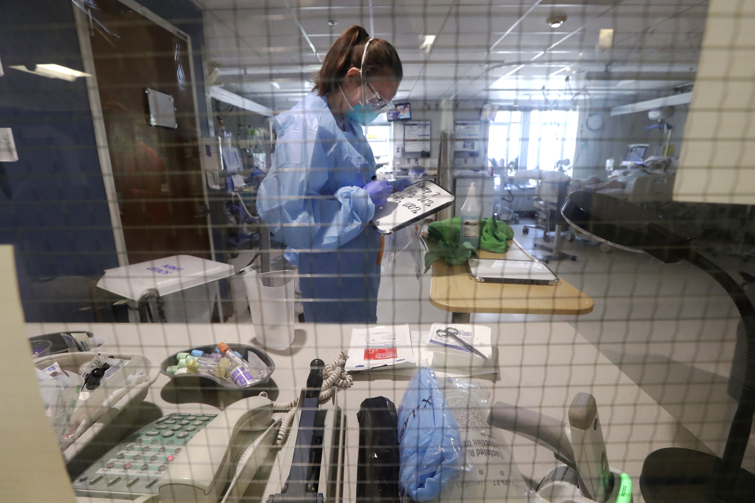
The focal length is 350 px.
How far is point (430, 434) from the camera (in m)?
0.406
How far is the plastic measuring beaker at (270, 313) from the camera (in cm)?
76.3
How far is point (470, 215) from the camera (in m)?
1.312
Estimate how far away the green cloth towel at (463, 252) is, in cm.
135.8
